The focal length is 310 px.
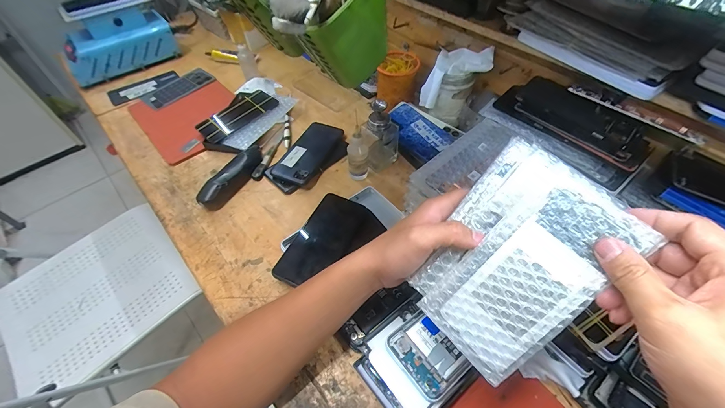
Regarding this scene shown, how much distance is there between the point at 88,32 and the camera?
0.637 metres

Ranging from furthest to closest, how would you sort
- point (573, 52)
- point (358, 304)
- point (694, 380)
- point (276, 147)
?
point (276, 147), point (573, 52), point (358, 304), point (694, 380)

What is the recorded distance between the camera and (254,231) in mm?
485

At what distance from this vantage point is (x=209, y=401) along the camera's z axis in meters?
0.301

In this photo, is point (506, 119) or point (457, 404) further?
point (506, 119)

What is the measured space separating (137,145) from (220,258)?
0.322 m

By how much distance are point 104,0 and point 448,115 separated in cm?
68.4

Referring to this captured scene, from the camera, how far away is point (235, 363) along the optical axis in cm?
30.8

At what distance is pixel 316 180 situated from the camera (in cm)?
54.9

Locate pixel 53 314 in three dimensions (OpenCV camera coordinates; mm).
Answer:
(-668, 238, 672)

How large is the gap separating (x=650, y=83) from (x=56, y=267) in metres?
1.123

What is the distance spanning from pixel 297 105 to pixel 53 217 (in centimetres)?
125.5

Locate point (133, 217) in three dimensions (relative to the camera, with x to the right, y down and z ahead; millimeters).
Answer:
(-594, 35, 809)

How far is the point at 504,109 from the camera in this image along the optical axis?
0.474m

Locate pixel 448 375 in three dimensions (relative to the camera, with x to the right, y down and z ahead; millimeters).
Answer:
(89, 177, 320)

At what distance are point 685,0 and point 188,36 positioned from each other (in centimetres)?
95.9

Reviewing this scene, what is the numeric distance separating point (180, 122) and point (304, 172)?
407 millimetres

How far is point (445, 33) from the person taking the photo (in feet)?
1.839

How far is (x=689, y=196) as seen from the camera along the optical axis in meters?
0.346

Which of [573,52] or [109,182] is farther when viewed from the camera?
[109,182]

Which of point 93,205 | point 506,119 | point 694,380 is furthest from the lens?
point 93,205

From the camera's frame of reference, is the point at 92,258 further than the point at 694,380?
Yes

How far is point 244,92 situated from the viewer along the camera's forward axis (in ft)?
2.271
